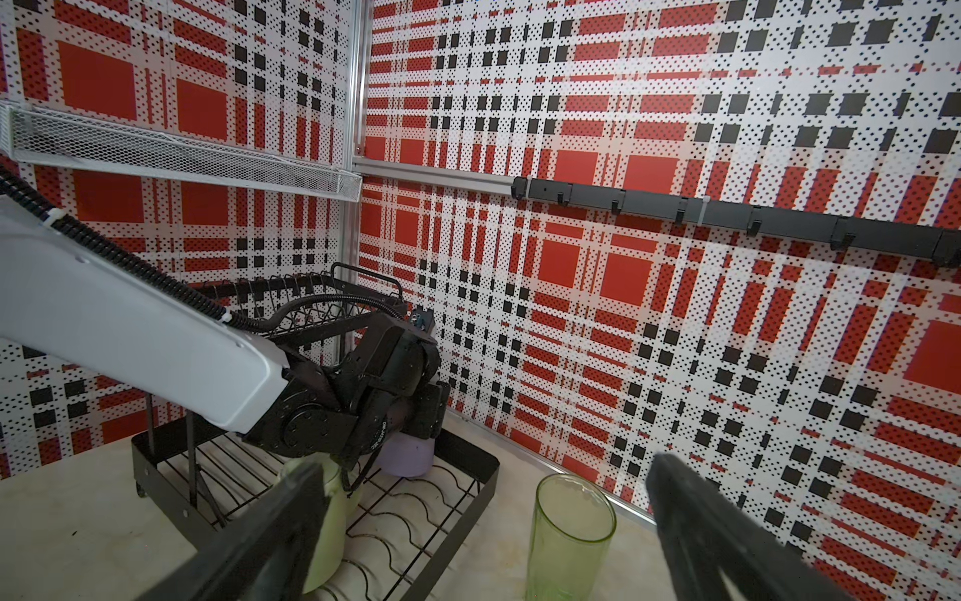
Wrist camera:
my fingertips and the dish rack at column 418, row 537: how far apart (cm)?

I'd put it at 41.6 cm.

